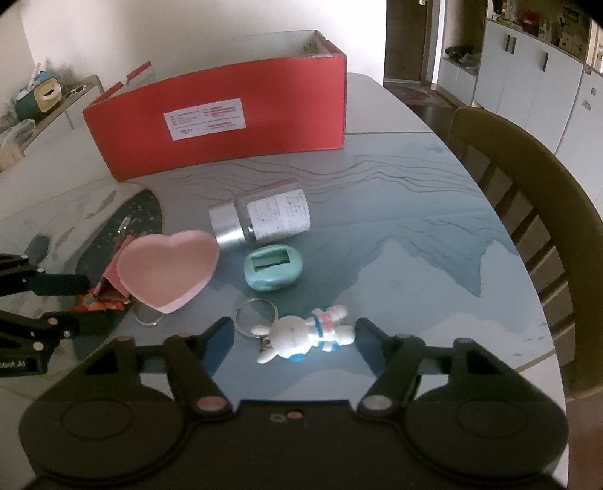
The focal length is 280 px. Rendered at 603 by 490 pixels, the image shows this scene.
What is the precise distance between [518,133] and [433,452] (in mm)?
404

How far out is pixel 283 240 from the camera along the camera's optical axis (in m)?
0.206

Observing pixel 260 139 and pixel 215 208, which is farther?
pixel 260 139

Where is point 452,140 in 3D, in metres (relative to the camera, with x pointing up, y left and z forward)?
(0.189, -0.254, 0.375)

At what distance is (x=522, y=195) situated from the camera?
0.297 metres

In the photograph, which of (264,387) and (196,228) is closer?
(264,387)

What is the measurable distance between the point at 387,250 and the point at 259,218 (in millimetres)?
93

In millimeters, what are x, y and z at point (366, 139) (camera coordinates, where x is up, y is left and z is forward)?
(132, -80, 289)

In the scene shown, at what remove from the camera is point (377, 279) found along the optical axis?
0.595 ft

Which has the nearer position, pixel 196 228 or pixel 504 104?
pixel 196 228

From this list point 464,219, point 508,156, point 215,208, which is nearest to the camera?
point 215,208

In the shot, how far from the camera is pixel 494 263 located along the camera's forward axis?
179 mm

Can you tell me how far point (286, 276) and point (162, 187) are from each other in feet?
0.603

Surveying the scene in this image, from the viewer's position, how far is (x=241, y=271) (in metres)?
0.193

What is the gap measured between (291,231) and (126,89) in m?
0.310

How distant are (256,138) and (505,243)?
252 mm

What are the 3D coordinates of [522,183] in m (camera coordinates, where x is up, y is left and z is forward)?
(0.099, -0.307, 0.276)

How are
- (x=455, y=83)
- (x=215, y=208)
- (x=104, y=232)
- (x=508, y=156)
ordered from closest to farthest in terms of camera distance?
(x=215, y=208), (x=104, y=232), (x=508, y=156), (x=455, y=83)

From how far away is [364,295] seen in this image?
0.175m

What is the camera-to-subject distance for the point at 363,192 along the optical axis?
9.19 inches

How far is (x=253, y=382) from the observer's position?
0.146 meters

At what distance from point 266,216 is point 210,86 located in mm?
139

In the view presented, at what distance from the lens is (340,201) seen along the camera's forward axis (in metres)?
0.229
